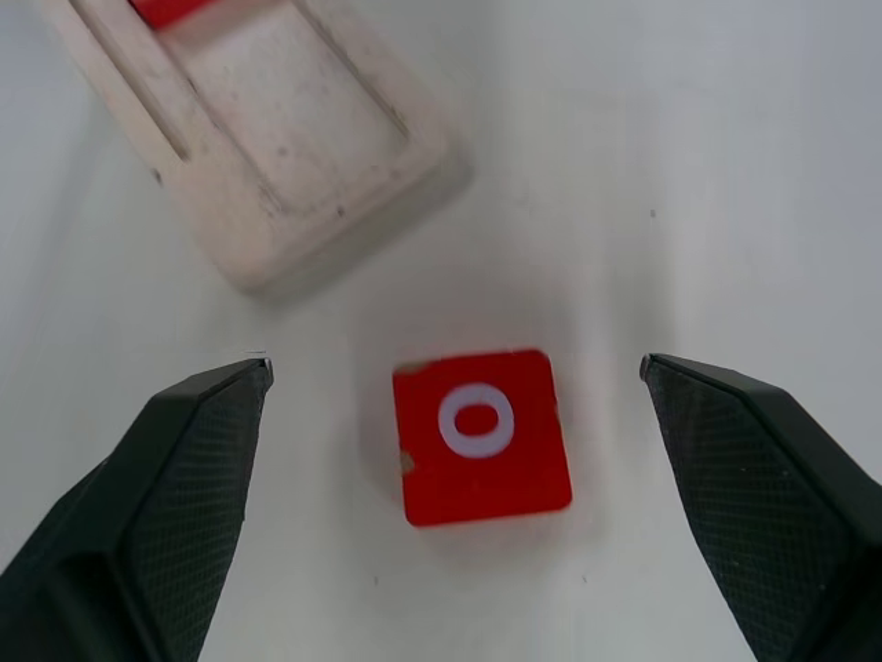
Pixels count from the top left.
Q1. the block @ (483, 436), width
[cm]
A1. roughly 3.2 cm

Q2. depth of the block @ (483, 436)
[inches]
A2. Roughly 4.3 in.

